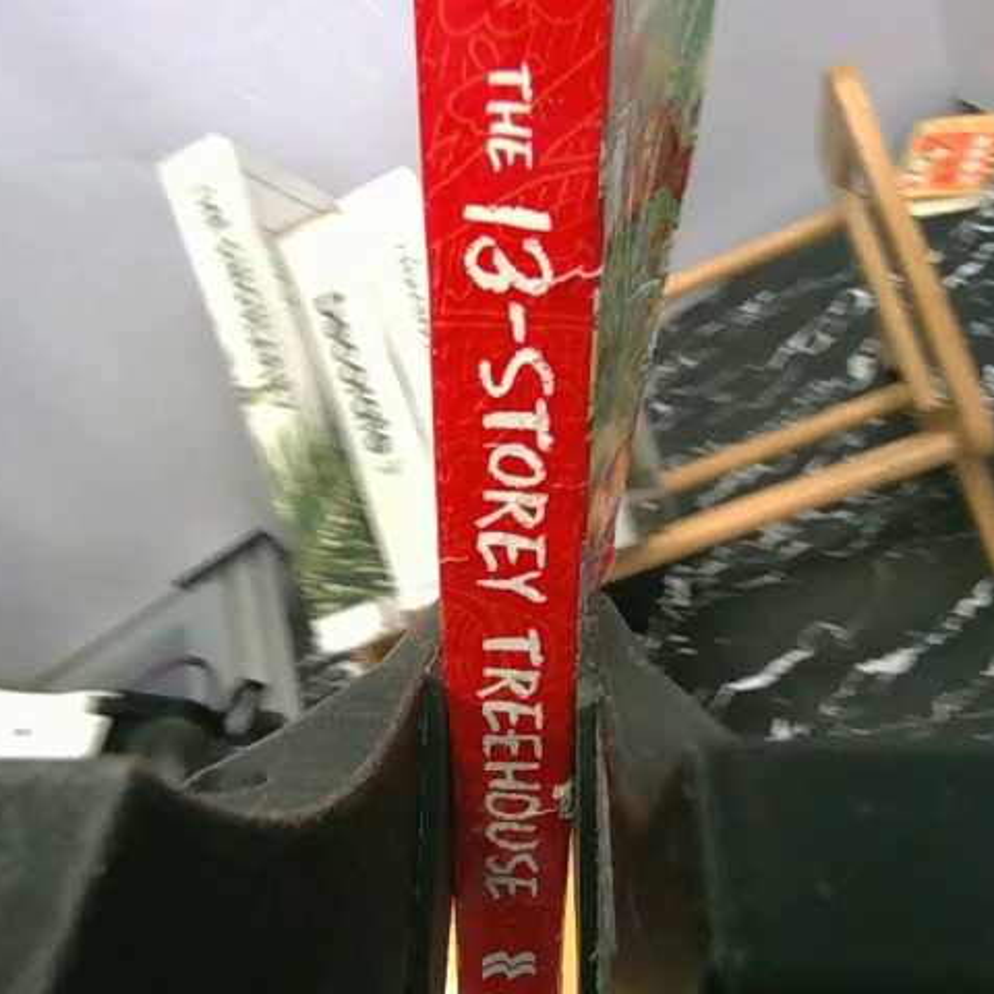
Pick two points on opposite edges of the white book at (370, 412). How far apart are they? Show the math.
Real size ≈ 3.6 cm
Edge pixels: (340, 422), (405, 401)
Size in pixels = √((405 - 340)² + (422 - 401)²) = 68 px
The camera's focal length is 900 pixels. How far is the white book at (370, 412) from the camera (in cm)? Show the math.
Distance from the camera = focal length × real size / size in pixels = 900 × 3.6 / 68 = 47.6 cm
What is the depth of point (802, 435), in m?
0.568
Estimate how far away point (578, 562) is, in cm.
9.4
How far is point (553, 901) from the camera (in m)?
0.121
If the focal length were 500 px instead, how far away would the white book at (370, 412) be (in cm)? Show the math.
Distance from the camera = focal length × real size / size in pixels = 500 × 3.6 / 68 = 26.5 cm
